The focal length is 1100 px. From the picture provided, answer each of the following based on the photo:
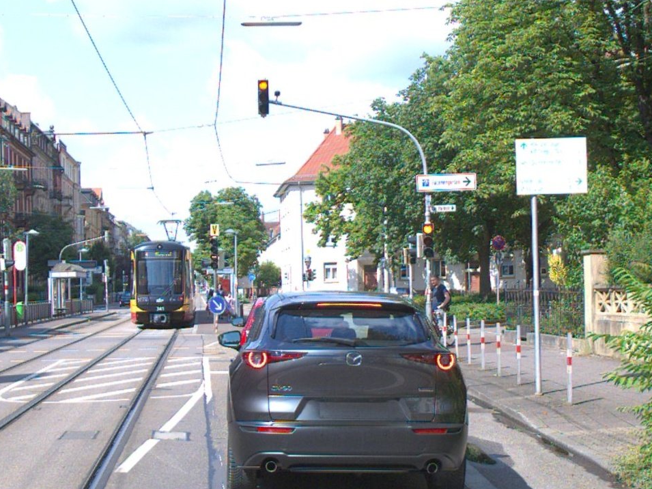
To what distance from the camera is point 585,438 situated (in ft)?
39.3

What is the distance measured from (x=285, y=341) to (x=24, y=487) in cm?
258

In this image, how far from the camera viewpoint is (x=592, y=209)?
23.4 meters

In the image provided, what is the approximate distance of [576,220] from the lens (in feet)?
79.5

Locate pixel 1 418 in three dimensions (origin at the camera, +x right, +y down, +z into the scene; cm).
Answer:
(-400, 203, 1342)

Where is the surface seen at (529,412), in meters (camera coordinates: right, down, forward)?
(2.58, 2.03, 14.02)

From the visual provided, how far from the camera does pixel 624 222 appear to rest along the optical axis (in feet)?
73.1

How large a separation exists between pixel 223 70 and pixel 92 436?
10.4 meters

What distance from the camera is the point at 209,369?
70.8 ft

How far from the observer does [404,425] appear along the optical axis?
7.55 metres

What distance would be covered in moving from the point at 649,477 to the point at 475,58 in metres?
30.4

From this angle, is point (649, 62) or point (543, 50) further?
point (649, 62)

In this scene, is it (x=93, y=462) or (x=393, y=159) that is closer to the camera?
(x=93, y=462)

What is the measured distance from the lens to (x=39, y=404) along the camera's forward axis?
15.2 meters

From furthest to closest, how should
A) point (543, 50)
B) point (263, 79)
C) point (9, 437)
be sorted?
point (543, 50)
point (263, 79)
point (9, 437)

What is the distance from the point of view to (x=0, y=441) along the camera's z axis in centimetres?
1138

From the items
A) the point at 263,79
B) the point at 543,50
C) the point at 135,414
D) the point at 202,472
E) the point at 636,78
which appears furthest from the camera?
the point at 636,78

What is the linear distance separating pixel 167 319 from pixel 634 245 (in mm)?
26216

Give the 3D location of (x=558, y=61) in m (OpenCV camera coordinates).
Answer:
(6.95, -5.21, 33.40)

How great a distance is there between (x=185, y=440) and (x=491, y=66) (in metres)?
25.0

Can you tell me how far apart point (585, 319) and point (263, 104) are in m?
9.39

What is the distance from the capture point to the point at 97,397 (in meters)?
15.9

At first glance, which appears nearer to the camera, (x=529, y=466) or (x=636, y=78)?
(x=529, y=466)
